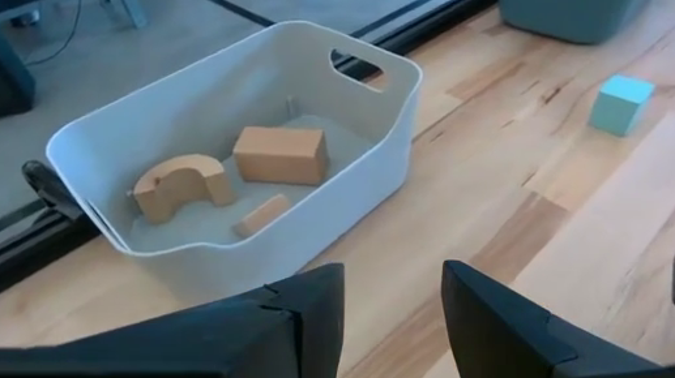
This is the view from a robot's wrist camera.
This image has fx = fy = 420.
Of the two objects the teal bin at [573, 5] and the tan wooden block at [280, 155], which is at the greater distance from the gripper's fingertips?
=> teal bin
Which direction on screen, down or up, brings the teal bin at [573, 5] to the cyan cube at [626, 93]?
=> down
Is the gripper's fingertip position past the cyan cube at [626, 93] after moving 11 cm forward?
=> No
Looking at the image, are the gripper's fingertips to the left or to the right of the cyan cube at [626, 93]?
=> left
